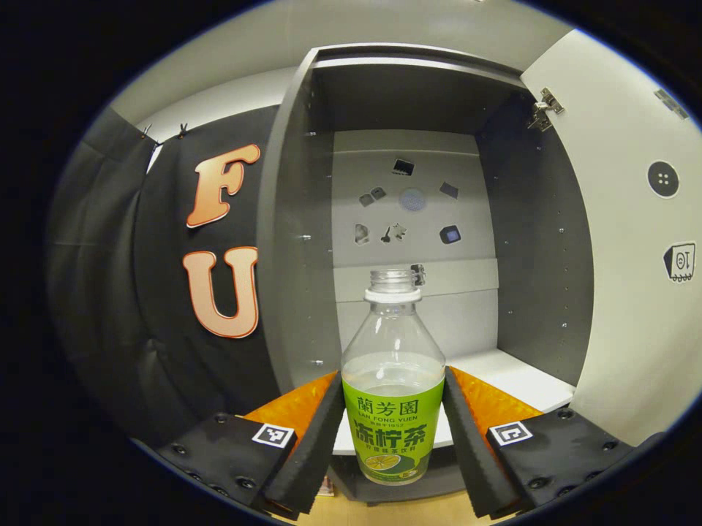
Along the viewing direction, how far away is the spot at x=453, y=276?
The camera is 0.456 m from the spot at x=453, y=276.
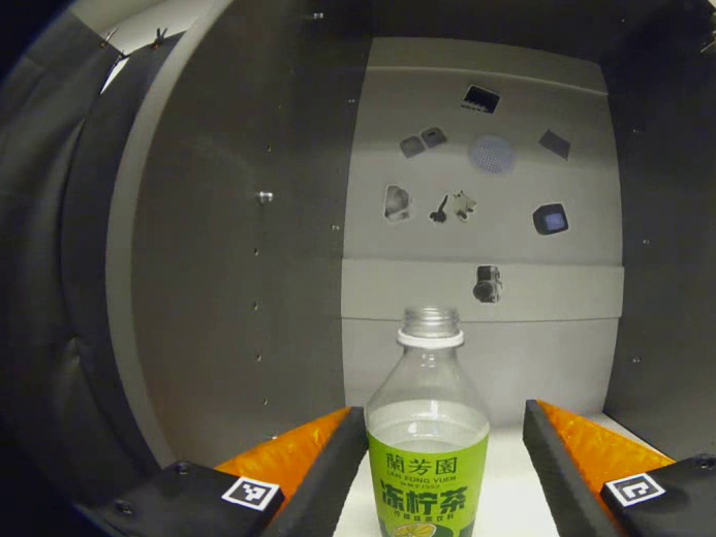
Along the viewing direction, how far away is the spot at x=643, y=143?
The camera is 0.261 m from the spot at x=643, y=143.
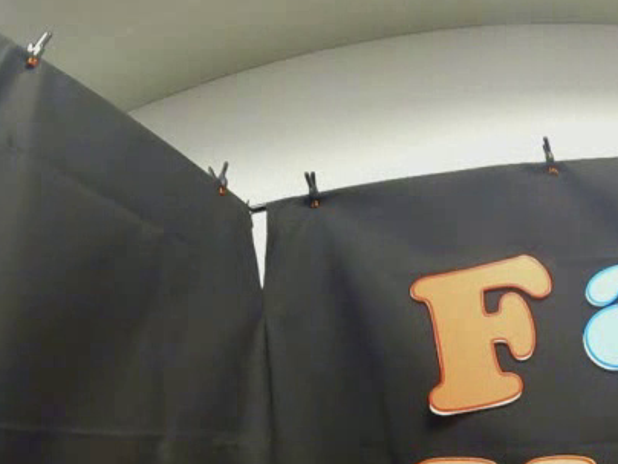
Along the viewing direction, how far away is the spot at x=181, y=412?
The camera is 0.706 m from the spot at x=181, y=412.
